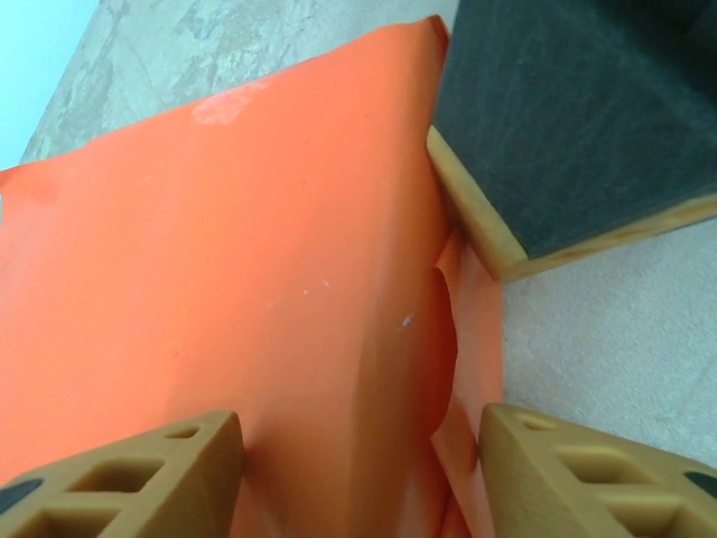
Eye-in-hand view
- Tell me the distance from the viewpoint to the spot at (127, 198). Measure in centimeters.
- The scene depth at the spot at (127, 198) is 15.5 centimeters.
- Tell me the distance from the camera to the spot at (659, 331). Measure in centimeters.
- From where the picture was taken, the spot at (659, 331) is about 12.1 centimeters away.
- Work out whether the spot at (118, 424) or the spot at (567, 142) is the more distant one.
- For the spot at (118, 424) versus the spot at (567, 142), the deeper object is the spot at (118, 424).
- What distance is there between the spot at (78, 139) and the spot at (127, 198) (centimeters)?
- Between the spot at (78, 139) and the spot at (127, 198), the distance is 27.7 centimeters.
- The spot at (417, 105) closer than the spot at (154, 469)?
- no
- What's the camera's distance to the spot at (78, 139) (centimeters)?
- The distance between the camera and the spot at (78, 139) comes out to 36.9 centimeters.
